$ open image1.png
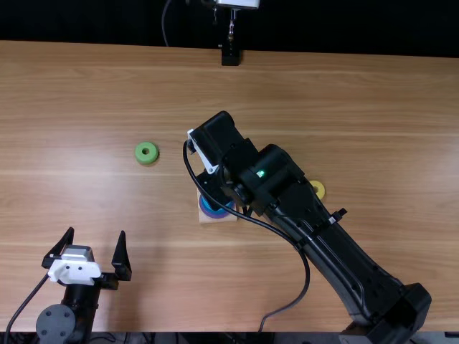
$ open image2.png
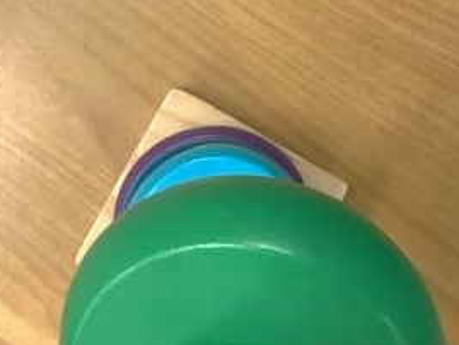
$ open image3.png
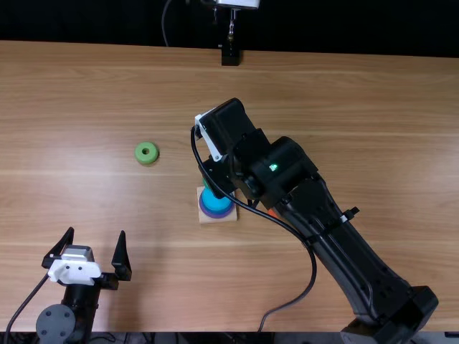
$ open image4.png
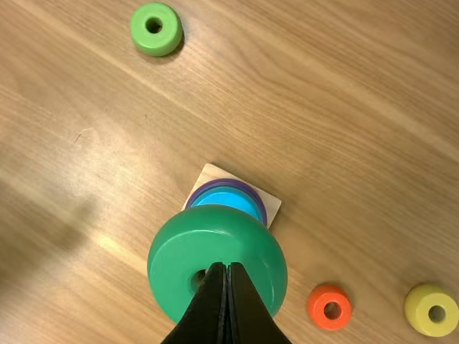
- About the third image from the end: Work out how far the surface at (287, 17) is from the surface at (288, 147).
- 56 mm.
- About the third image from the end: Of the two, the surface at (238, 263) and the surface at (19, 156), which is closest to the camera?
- The surface at (238, 263).
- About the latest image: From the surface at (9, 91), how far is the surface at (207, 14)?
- 226 mm.
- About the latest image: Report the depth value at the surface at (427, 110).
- 321 mm.
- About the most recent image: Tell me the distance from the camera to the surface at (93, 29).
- 317 mm.
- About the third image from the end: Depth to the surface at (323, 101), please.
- 293 mm.
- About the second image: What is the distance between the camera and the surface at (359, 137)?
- 295 mm.
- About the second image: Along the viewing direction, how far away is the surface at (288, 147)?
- 292 mm.
